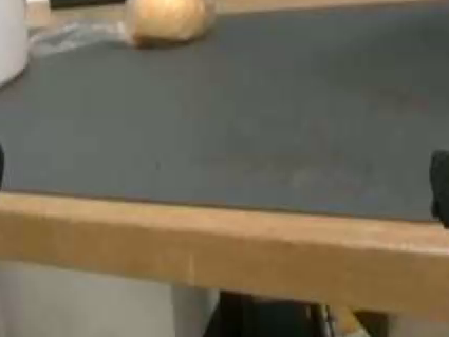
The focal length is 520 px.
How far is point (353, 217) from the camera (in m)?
0.227
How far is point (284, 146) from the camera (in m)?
0.300
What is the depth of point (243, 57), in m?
0.466
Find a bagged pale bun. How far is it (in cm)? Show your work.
Position in the image: (170, 12)
Opposite edges: (127, 2), (207, 2)
Apparent span = 207 - 127 = 80 px
Real span ≈ 8.0 cm
Depth = focal length * real span / apparent span = 520 * 8.0 / 80 = 52.0 cm
